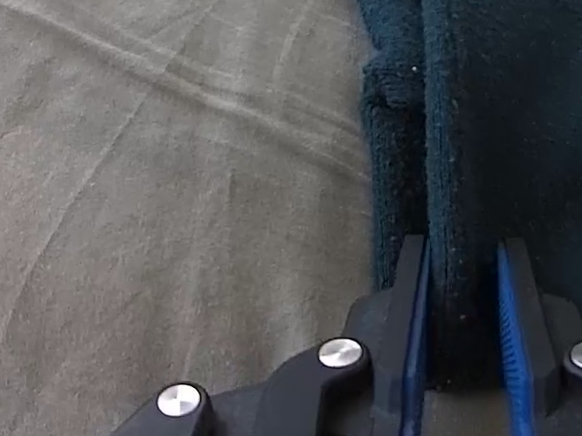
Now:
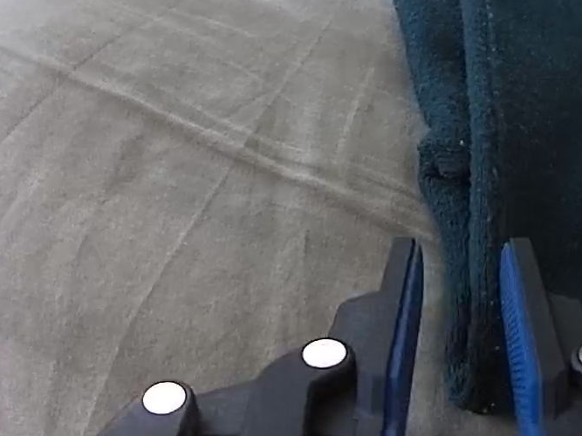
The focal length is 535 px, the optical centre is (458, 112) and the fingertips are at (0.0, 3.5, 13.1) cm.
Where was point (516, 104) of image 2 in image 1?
[477, 29]
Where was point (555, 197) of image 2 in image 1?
[518, 136]
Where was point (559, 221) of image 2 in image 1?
[523, 165]
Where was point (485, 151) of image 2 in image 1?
[443, 80]
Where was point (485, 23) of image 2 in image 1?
out of view
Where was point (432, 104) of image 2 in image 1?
[382, 25]
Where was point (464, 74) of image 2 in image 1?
out of view
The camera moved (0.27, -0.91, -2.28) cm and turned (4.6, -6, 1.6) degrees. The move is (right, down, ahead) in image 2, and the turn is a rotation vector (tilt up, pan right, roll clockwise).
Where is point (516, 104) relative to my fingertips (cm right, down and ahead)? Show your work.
Same point in image 1: (477, 29)
Lens distortion: small
Without the rotation = (477, 29) rotated by (-4.6, 6, -1.6) degrees = (531, 71)
Parallax in y = 71 − 104 = -33 px
Pixels from centre = 71 − 112 = -41 px
Depth = (focal length × move down − pixels from centre × move ahead) / parallax = (535 × (-0.91) − (-41) × (-2.28)) / (-33) = (-486.85 − 93.48) / (-33) = -580.33 / (-33) = 17.6 cm
Right of the camera = (x − centre x) × depth / focal length = (516 − 458) × 17.6 / 535 = 1.9 cm
Down from the camera = (y − centre y) × depth / focal length = (104 − 112) × 17.6 / 535 = -0.3 cm
Offset = (right, down, depth) − fingertips = (1.9, -0.3, 17.6) − (0.0, 3.5, 13.1) = (1.9, -3.8, 4.5) cm
If I closed now, would that point be between the fingertips? no
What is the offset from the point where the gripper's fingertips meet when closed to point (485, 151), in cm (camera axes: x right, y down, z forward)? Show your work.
Same point in image 1: (443, 80)
Lens distortion: small
Without the rotation = (443, 80) rotated by (-4.6, 6, -1.6) degrees = (499, 123)
Parallax in y = 123 − 151 = -28 px
Pixels from centre = 123 − 112 = 11 px
Depth = (focal length × move down − pixels from centre × move ahead) / parallax = (535 × (-0.91) − 11 × (-2.28)) / (-28) = (-486.85 − (-25.08)) / (-28) = -461.77 / (-28) = 16.5 cm
Right of the camera = (x − centre x) × depth / focal length = (485 − 458) × 16.5 / 535 = 0.8 cm
Down from the camera = (y − centre y) × depth / focal length = (151 − 112) × 16.5 / 535 = 1.2 cm
Offset = (right, down, depth) − fingertips = (0.8, 1.2, 16.5) − (0.0, 3.5, 13.1) = (0.8, -2.3, 3.4) cm
If I closed now, would that point be between the fingertips? no
